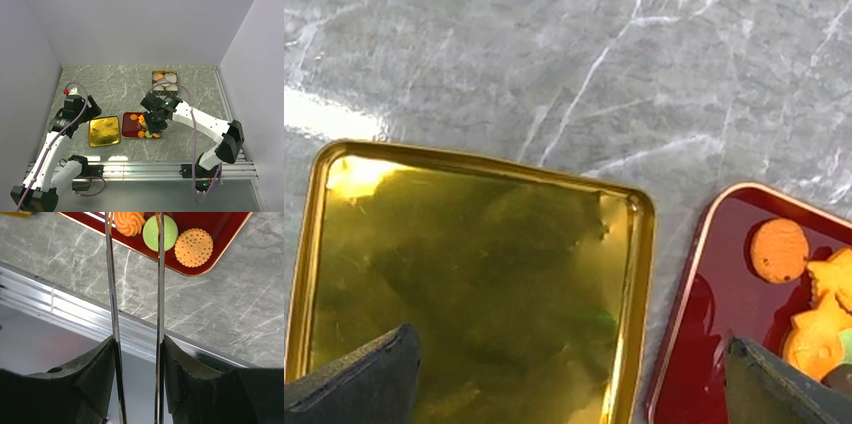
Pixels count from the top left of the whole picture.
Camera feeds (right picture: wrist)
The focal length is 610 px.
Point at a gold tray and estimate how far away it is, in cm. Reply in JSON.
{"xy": [472, 271], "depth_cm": 31.3}
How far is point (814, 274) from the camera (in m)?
0.387
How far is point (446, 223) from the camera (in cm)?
30.5
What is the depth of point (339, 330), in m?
0.291
